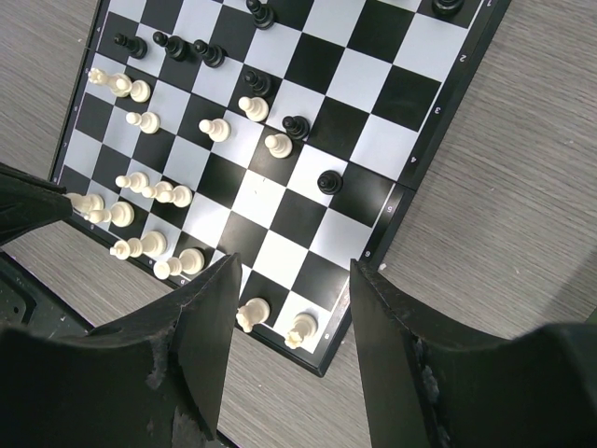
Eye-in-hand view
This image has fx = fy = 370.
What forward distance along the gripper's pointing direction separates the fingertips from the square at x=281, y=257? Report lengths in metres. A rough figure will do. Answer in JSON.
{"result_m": 0.06}

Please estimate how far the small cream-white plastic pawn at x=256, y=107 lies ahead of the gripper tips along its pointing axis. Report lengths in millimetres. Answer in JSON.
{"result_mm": 127}

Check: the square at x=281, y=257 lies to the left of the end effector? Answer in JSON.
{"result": true}

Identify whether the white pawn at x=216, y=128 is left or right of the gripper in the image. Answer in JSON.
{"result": "left"}

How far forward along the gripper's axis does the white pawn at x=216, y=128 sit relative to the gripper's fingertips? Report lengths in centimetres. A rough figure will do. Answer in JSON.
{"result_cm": 12}

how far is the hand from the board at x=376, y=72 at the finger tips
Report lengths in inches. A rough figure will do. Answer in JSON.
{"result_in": 6}

